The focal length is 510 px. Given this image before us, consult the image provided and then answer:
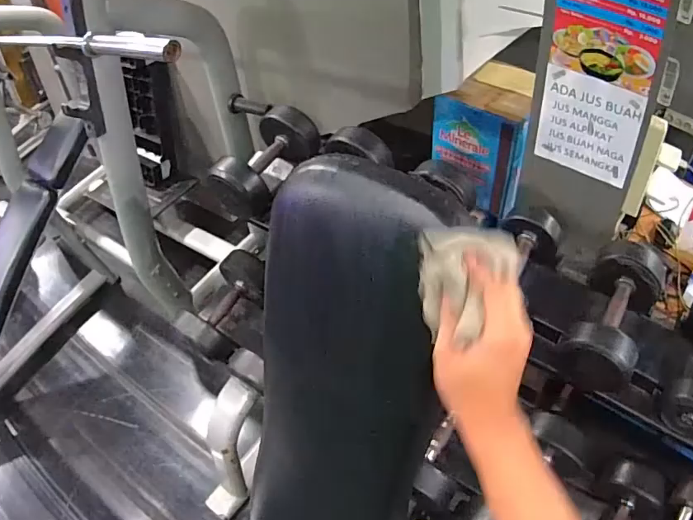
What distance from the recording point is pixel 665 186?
121.7 centimetres

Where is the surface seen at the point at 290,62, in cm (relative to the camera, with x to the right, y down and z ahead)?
(-18.5, -67.9, 164.5)

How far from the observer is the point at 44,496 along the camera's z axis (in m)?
1.55

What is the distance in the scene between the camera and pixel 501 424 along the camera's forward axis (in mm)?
379

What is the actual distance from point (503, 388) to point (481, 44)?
1.36 metres

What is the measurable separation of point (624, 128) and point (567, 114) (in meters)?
0.13

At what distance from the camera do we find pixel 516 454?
0.37m

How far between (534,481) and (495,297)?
0.499 ft

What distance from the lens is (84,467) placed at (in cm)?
163.7

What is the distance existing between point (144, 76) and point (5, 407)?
158.2 cm

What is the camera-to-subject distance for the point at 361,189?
0.46 metres

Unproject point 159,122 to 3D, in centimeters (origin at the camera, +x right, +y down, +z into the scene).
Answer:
(-82.4, -62.9, 211.1)

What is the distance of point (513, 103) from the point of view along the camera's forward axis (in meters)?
1.41

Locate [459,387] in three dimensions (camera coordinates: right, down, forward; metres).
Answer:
(0.091, 0.101, 0.393)

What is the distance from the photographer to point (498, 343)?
0.38 metres

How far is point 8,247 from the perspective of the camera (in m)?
1.73
